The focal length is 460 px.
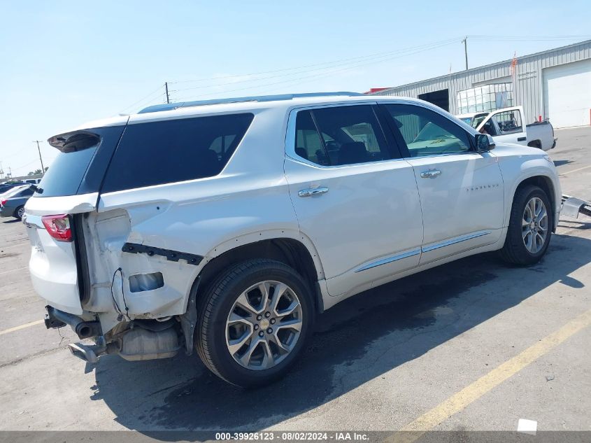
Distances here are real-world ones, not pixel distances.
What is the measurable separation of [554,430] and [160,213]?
2623mm

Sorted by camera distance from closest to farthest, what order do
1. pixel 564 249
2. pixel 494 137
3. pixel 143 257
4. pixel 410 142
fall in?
pixel 143 257
pixel 410 142
pixel 564 249
pixel 494 137

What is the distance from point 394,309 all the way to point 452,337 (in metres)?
0.79

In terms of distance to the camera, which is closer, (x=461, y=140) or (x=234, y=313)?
(x=234, y=313)

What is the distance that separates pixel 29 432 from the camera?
3.17 meters

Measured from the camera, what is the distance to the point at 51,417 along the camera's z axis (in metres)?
3.34

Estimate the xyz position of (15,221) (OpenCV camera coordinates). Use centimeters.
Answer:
(-1350, 0, 2236)

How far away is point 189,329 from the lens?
3059 mm

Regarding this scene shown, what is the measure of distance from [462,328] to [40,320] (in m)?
4.76

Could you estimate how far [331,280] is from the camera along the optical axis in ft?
11.9

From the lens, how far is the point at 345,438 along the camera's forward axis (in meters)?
2.71

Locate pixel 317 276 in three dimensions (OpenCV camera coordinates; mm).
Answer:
(168, 428, 3598)

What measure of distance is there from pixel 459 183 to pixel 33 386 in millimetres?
4141

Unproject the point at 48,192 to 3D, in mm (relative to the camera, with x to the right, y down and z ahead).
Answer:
(-1729, -206, 3252)

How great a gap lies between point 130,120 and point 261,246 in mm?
1282

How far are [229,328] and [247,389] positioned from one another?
480 mm

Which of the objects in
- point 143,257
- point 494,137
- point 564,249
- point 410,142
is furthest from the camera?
point 494,137

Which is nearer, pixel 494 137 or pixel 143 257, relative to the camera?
pixel 143 257

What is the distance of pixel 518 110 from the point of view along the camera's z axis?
13.5m

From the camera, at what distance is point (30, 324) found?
17.8 ft

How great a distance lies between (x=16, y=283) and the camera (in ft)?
26.0

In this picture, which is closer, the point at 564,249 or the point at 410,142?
the point at 410,142

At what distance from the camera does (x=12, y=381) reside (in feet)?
13.1
